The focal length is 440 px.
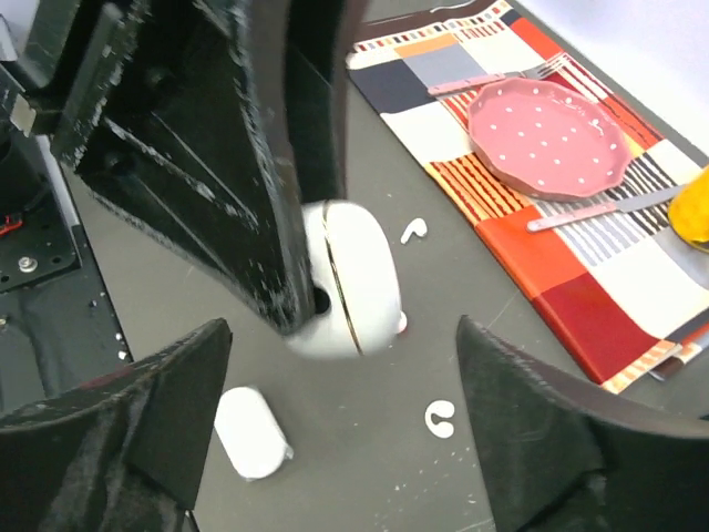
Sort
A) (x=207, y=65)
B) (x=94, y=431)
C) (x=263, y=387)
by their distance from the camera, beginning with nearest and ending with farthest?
1. (x=94, y=431)
2. (x=207, y=65)
3. (x=263, y=387)

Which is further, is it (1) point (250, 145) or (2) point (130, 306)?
(2) point (130, 306)

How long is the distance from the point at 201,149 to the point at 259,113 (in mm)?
27

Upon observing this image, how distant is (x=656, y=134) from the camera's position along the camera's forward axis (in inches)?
21.56

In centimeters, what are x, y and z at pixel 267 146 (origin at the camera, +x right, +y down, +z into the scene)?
(-2.2, -3.1, 11.0)

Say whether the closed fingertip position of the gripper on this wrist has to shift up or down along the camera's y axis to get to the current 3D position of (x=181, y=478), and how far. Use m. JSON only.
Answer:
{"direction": "down", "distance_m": 0.031}

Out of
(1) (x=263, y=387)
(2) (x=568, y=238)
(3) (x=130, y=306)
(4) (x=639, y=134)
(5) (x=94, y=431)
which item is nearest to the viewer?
(5) (x=94, y=431)

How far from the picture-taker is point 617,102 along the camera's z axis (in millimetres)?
571

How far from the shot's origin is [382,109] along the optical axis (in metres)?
0.529

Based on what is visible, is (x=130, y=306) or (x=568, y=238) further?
(x=568, y=238)

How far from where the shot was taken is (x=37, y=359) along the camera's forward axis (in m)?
0.336

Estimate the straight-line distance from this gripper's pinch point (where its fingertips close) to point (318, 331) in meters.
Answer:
0.011

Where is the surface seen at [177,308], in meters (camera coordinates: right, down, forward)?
(-0.153, 0.034, 0.376)

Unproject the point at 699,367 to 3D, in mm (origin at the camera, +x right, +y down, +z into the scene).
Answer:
(323, 91, 401)

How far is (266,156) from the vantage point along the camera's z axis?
0.111 m

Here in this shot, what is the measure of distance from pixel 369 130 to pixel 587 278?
11.36 inches

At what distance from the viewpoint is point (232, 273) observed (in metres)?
0.135

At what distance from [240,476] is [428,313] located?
205mm

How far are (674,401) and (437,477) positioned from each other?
231 millimetres

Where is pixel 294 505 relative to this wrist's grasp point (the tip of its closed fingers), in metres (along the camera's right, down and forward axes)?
(-0.040, 0.150, 0.161)

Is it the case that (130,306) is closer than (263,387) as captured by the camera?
No

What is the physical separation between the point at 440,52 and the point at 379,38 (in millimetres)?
88

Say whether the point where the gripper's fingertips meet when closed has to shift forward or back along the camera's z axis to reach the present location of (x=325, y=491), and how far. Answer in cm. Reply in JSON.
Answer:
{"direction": "forward", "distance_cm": 16.8}

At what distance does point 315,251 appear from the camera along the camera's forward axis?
133 millimetres

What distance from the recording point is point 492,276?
1.402 ft

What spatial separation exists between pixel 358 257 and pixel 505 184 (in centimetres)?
40.1

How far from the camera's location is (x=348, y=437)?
1.107ft
